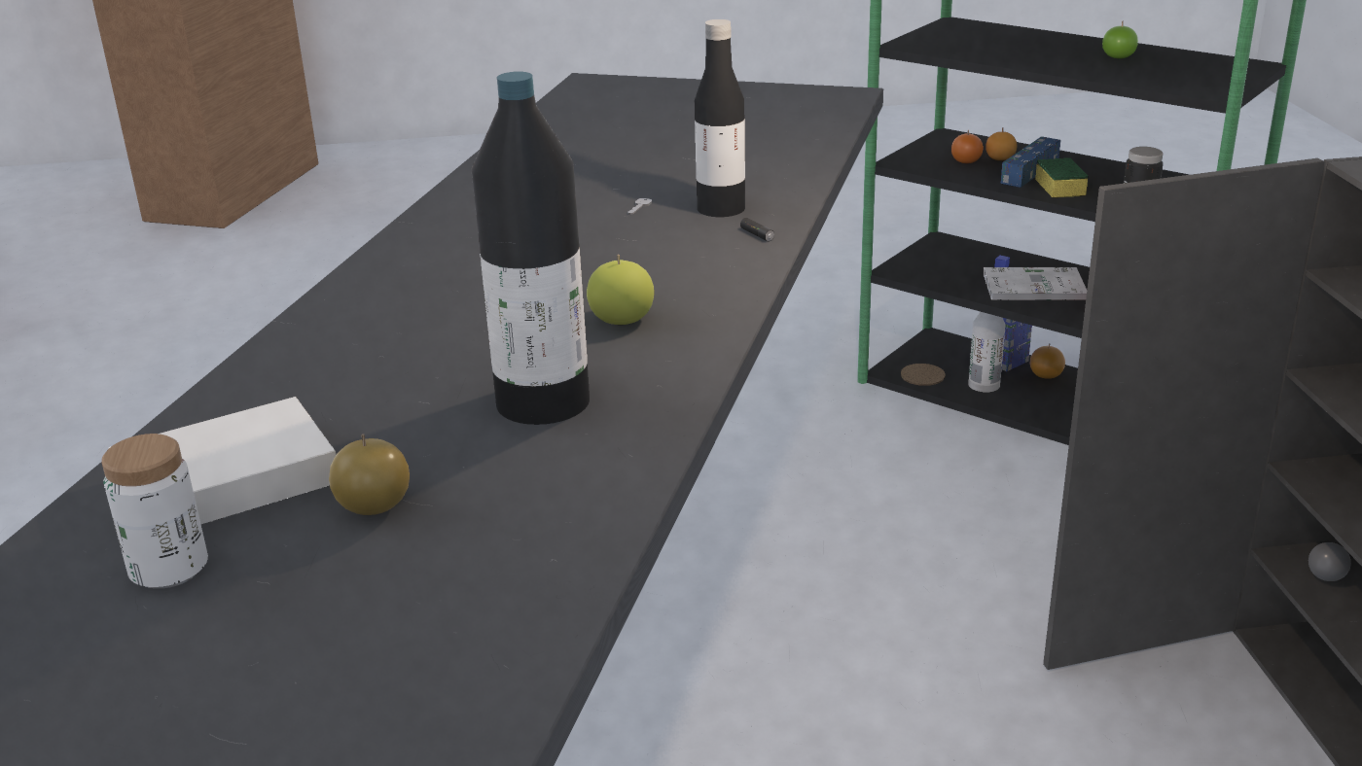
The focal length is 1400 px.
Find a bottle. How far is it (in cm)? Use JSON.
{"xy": [530, 261], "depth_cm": 120.6}
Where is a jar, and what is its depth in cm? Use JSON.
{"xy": [154, 510], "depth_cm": 103.8}
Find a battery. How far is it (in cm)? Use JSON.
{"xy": [757, 229], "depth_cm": 165.1}
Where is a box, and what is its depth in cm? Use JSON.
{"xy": [254, 458], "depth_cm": 118.0}
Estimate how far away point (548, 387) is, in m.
1.265
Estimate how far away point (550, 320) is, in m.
1.236
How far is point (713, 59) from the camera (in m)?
1.643
